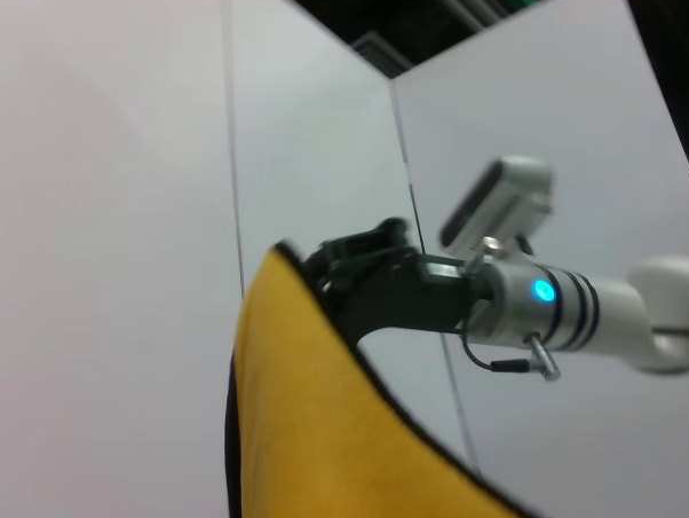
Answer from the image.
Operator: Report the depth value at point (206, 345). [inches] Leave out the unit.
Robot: 25
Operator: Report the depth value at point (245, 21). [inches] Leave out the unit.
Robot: 33
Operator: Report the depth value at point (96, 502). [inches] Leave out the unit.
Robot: 20
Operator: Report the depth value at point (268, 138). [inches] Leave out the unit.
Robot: 31
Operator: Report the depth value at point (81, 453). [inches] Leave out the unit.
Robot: 20
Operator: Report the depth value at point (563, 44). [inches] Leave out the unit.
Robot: 37
